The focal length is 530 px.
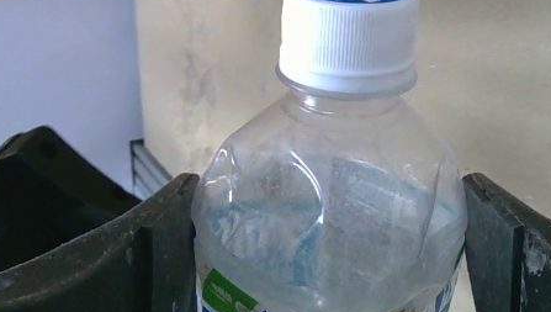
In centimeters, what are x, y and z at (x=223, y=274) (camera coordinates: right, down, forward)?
(-1.2, 2.7, 12.7)

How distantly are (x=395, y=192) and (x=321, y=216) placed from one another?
0.056ft

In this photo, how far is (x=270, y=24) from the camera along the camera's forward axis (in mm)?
400

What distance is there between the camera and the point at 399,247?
116 mm

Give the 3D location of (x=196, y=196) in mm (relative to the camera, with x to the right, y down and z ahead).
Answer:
(-19, 10, 135)

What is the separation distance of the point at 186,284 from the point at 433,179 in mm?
63

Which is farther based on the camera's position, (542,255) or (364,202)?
(364,202)

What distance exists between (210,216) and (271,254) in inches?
0.74

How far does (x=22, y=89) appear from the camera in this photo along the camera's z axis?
0.70m

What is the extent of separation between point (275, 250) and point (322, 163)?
0.85 inches

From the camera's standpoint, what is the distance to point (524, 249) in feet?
0.31

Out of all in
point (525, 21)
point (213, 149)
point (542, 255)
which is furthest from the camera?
point (213, 149)

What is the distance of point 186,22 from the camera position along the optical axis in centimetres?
55.1

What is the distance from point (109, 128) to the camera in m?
0.78

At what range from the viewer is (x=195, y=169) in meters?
0.60

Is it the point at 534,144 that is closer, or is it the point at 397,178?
the point at 397,178

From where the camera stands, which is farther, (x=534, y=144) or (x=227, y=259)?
(x=534, y=144)

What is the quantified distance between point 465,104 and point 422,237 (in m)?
0.15

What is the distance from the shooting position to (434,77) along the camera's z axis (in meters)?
0.26

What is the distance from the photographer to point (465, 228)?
0.13 m

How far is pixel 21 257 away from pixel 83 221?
24 millimetres

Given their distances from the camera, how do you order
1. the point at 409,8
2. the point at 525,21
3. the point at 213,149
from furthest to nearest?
the point at 213,149
the point at 525,21
the point at 409,8

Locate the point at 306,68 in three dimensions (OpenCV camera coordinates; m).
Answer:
(0.007, -0.019, 0.115)
